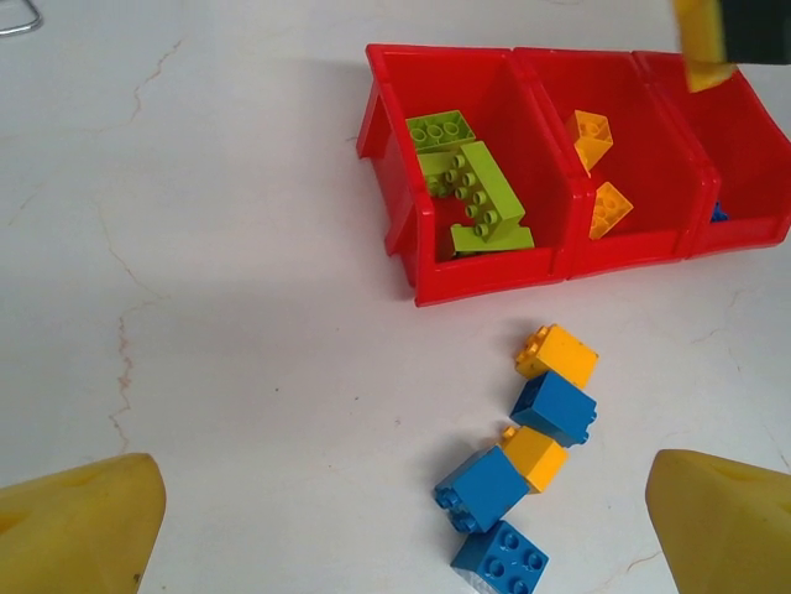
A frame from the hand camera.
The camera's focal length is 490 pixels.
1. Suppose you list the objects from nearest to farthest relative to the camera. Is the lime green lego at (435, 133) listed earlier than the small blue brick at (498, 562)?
No
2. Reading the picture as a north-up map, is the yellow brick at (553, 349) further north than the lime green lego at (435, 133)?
No
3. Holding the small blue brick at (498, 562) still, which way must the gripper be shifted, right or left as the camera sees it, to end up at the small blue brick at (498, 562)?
Right
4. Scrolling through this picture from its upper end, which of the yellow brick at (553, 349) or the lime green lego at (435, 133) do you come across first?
The lime green lego
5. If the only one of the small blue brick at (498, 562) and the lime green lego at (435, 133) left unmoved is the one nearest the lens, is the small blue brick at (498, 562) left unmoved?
Yes
